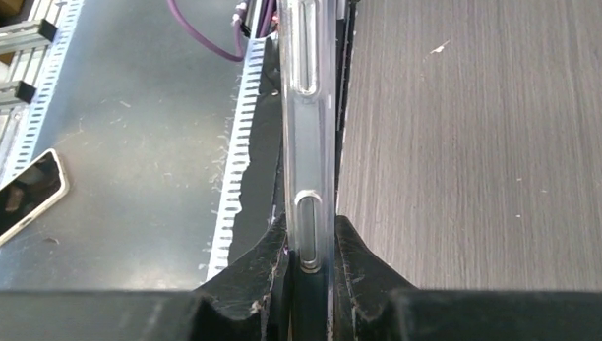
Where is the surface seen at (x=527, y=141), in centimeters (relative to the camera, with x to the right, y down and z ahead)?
(21.5, -2.8, 39.1)

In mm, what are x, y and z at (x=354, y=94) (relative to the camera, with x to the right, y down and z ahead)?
(61, -85, 479)

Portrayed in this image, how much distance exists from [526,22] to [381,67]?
15.7 cm

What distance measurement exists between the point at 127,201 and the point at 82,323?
21.55 inches

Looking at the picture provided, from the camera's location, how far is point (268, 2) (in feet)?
1.871

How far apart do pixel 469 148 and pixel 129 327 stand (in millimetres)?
418

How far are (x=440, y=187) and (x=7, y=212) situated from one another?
574mm

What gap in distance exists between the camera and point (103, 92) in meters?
0.630

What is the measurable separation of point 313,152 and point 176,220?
447 mm

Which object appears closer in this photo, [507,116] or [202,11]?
[507,116]

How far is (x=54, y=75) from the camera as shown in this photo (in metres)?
0.686

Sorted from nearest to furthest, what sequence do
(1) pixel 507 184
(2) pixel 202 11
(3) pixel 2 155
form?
1. (1) pixel 507 184
2. (2) pixel 202 11
3. (3) pixel 2 155

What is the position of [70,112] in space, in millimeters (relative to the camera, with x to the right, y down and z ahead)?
(-339, -86, 642)

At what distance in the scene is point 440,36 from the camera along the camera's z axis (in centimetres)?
46.3

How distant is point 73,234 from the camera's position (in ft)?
1.829

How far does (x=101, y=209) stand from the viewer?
0.554 metres

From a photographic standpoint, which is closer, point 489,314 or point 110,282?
point 489,314

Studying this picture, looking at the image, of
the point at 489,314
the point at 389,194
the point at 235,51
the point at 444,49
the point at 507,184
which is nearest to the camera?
the point at 489,314

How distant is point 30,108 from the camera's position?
0.680 meters

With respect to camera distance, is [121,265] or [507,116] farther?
[121,265]

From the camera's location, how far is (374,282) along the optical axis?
0.279 feet

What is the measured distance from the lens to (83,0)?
0.727 metres

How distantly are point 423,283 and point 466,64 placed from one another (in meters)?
0.232
